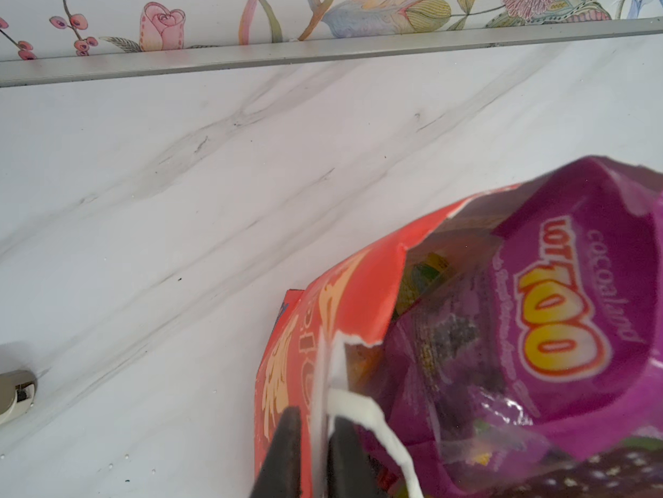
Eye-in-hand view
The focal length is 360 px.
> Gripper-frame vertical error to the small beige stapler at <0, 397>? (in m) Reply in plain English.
In the gripper's frame, the vertical correction needed to align with the small beige stapler at <0, 397> is 0.132 m down.
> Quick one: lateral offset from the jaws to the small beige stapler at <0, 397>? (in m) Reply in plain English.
The TCP must translate sideways to align with the small beige stapler at <0, 397>, by 0.226 m left.
